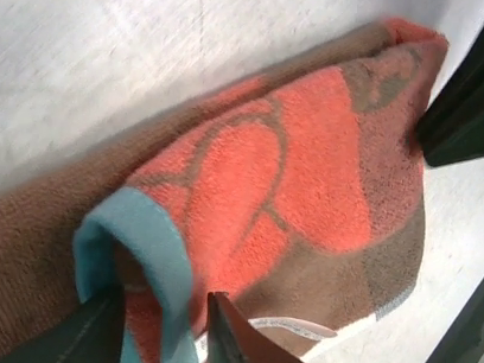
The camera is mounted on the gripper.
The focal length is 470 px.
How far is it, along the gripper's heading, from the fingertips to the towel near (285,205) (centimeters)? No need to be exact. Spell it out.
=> four centimetres
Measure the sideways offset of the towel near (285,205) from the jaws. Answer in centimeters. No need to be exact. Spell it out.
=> right four centimetres
